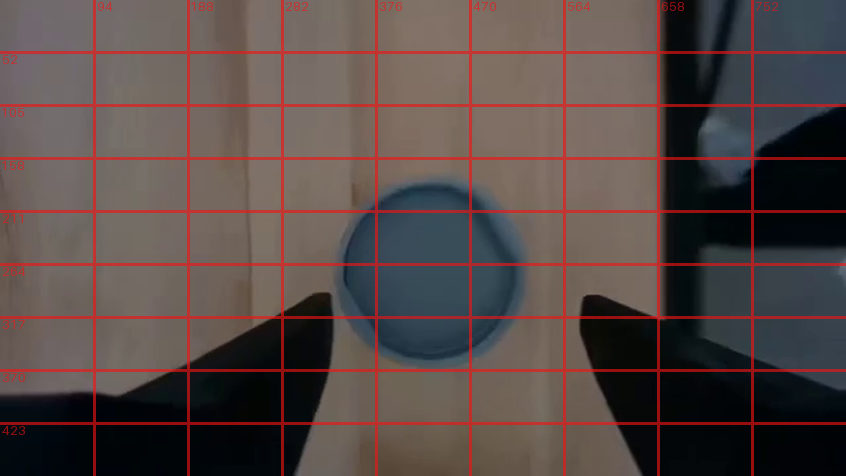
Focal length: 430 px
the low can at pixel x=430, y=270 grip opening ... 7 centimeters
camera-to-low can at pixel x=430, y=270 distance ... 16 centimeters
